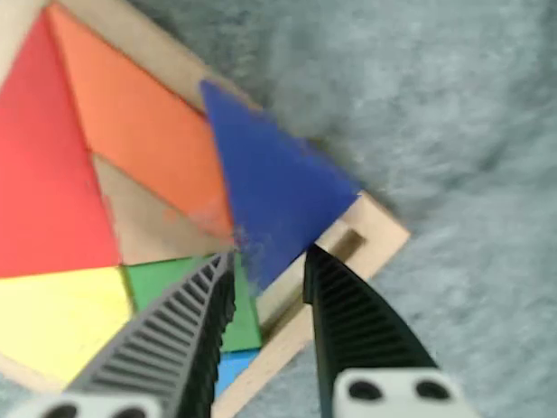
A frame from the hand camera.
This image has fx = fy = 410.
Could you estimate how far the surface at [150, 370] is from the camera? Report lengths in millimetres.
80 mm.
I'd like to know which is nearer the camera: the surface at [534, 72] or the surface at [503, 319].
The surface at [534, 72].
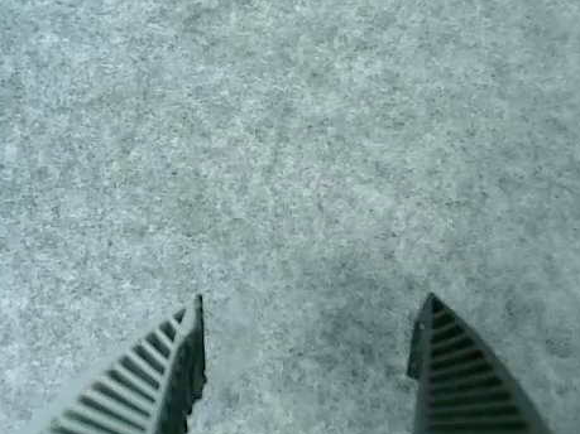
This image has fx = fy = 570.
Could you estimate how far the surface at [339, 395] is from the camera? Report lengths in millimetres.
182 mm.
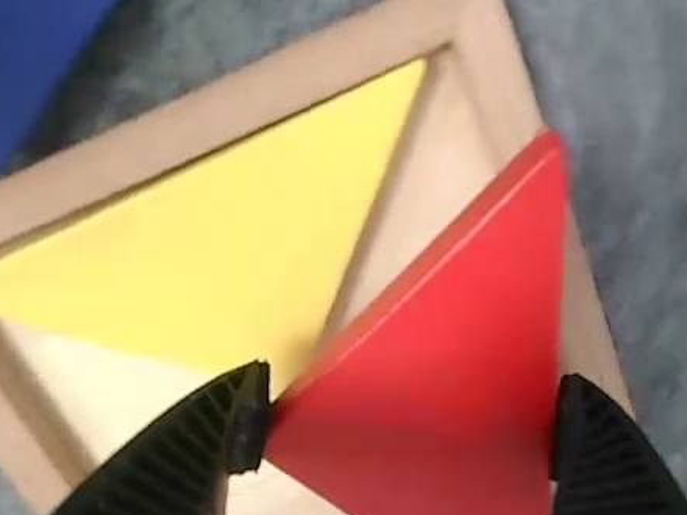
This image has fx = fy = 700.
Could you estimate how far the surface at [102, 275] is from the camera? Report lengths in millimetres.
127 mm.
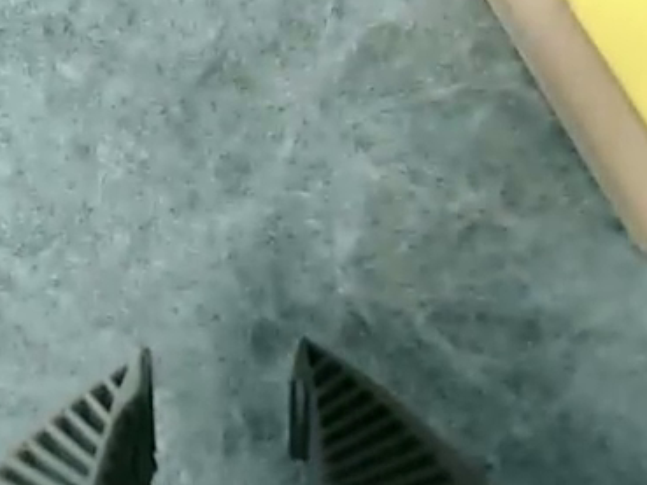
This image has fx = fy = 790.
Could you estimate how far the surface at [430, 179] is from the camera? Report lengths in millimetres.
166 mm.
